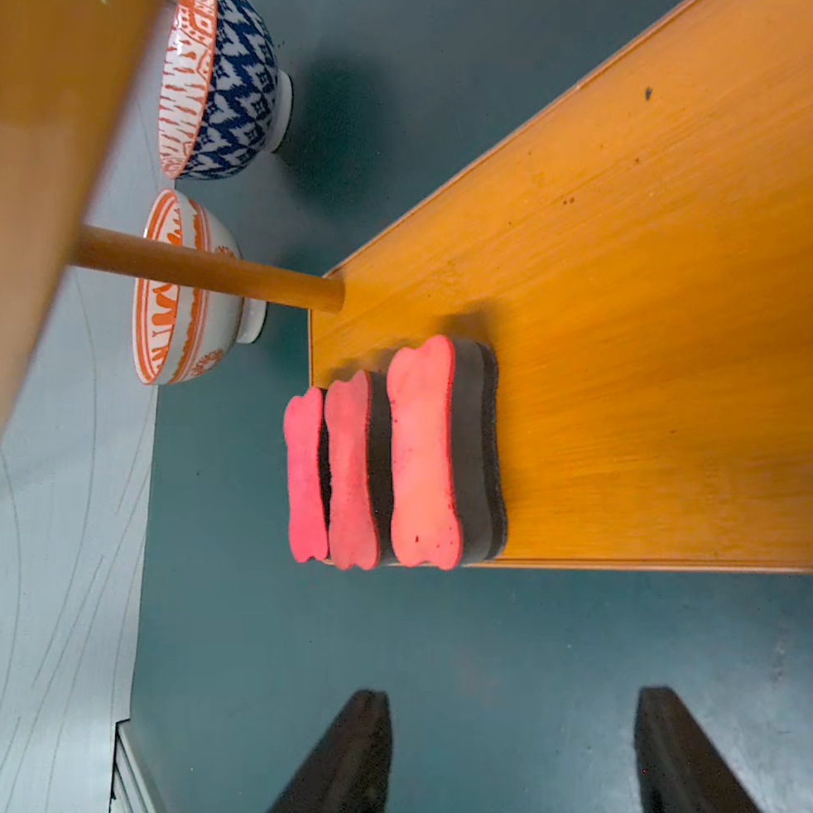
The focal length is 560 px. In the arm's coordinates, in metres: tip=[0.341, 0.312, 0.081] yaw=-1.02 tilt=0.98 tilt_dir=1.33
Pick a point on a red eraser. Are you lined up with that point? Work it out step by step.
Red eraser: at (306, 408)
Where the gripper would land if lowered vertically: (704, 666)
Offset right in the picture: about -0.159 m
Offset up in the picture: about 0.076 m
Picture right, in the arm's axes = (cos(yaw), sin(yaw)) = (cos(-1.02), sin(-1.02)) = (0.523, -0.852)
Picture up, in the arm's axes = (-sin(yaw), cos(yaw)) = (0.852, 0.523)
Move = offset right * picture right + offset up * picture up = -0.159 * (0.523, -0.852) + 0.076 * (0.852, 0.523) = (-0.018, 0.175) m
New position = tip + move = (0.341, 0.312) + (-0.018, 0.175) = (0.323, 0.487) m
Distance to move = sqrt((-0.018)^2 + 0.175^2) = 0.176 m
Lined up (within 0.02 m)? 0.176 >= 0.02, so no
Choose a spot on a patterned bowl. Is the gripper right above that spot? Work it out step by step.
Patterned bowl: at (223, 84)
Where the gripper would land if lowered vertically: (704, 666)
Offset right in the picture: about -0.229 m
Offset up in the picture: about 0.251 m
Picture right, in the arm's axes = (cos(yaw), sin(yaw)) = (cos(-1.02), sin(-1.02)) = (0.523, -0.852)
Picture up, in the arm's axes = (-sin(yaw), cos(yaw)) = (0.852, 0.523)
Move = offset right * picture right + offset up * picture up = -0.229 * (0.523, -0.852) + 0.251 * (0.852, 0.523) = (0.094, 0.326) m
New position = tip + move = (0.341, 0.312) + (0.094, 0.326) = (0.435, 0.638) m
Distance to move = sqrt(0.094^2 + 0.326^2) = 0.339 m
Lined up (within 0.02 m)? 0.339 >= 0.02, so no
